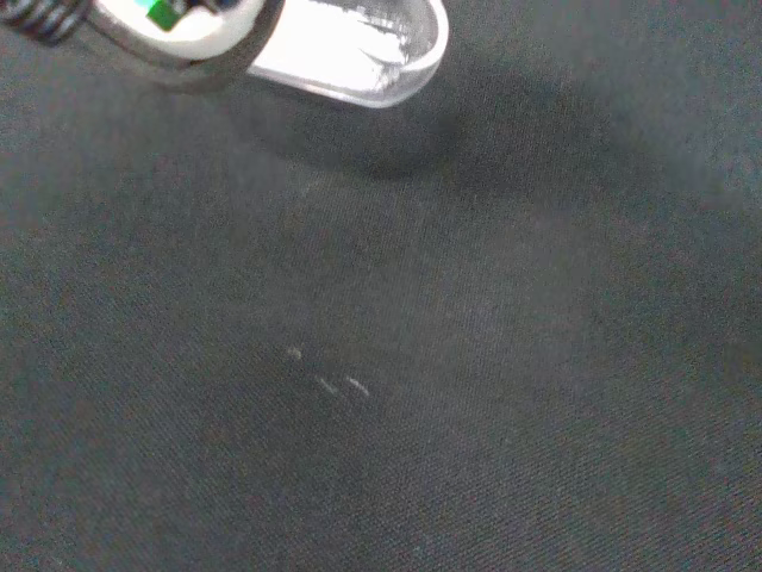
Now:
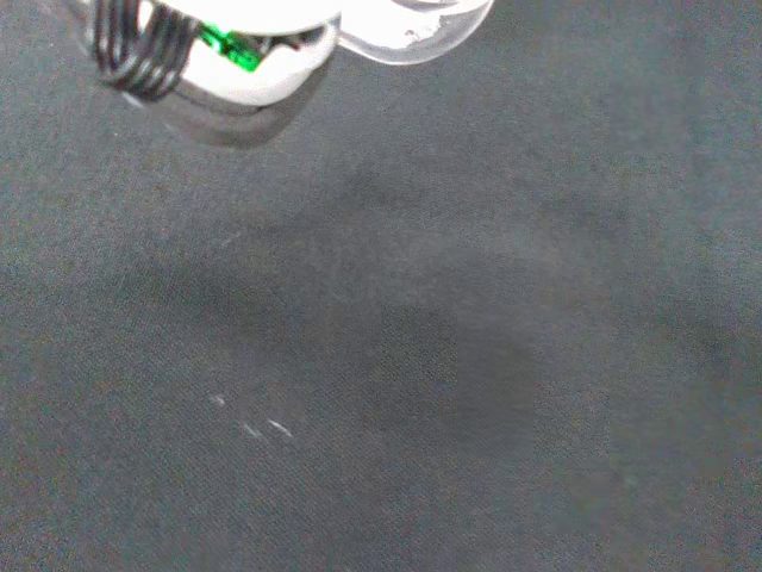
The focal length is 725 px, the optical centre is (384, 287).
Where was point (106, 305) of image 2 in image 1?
[182, 247]
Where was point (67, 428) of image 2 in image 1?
[142, 371]
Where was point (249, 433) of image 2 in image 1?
[326, 388]
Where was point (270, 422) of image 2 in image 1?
[348, 379]
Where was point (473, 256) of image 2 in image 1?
[560, 220]
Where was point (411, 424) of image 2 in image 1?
[492, 391]
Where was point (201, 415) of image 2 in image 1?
[278, 367]
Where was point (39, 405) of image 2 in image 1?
[114, 346]
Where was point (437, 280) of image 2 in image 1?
[522, 243]
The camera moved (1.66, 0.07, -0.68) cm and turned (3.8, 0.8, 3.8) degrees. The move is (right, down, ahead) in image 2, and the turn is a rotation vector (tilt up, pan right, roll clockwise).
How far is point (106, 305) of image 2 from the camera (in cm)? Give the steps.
Same point in image 1: (182, 247)
Lens distortion: small
With the camera's turn undone = (182, 247) rotated by (-3.8, -0.8, -3.8) degrees = (171, 309)
Disparity in x = 171 - 106 = 65 px
Pixels from centre = 171 - 384 = -213 px
Depth = (focal length * move right - pixels from centre * move ahead) / disparity = (725 * 1.66 - (-213) * (-0.68)) / 65 = (1203.5 - 144.84) / 65 = 1058.66 / 65 = 16.3 cm
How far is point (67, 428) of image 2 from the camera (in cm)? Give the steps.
Same point in image 1: (142, 371)
Lens distortion: small
With the camera's turn undone = (142, 371) rotated by (-3.8, -0.8, -3.8) degrees = (136, 437)
Disparity in x = 136 - 67 = 69 px
Pixels from centre = 136 - 384 = -248 px
Depth = (focal length * move right - pixels from centre * move ahead) / disparity = (725 * 1.66 - (-248) * (-0.68)) / 69 = (1203.5 - 168.64) / 69 = 1034.86 / 69 = 15.0 cm
